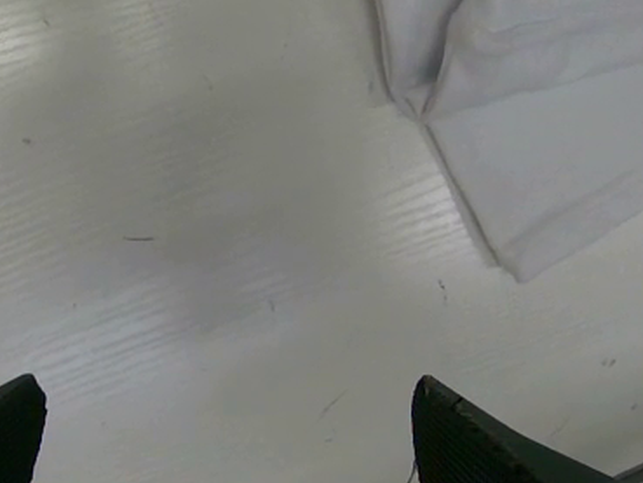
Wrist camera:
Compute the depth difference, the point at (473, 321) minus the point at (337, 121). Tell me briefly.
The point at (473, 321) sits 5.4 cm further back.
Check: the point at (358, 171) nearer than 40 cm to camera?
Yes
Give an estimate of the distance between the point at (358, 171) and the point at (312, 93). Tell me briefly.
approx 4.0 cm
Along the viewing direction, how far away is the point at (312, 93)? Tell me briefly.
It's about 28.7 cm away.
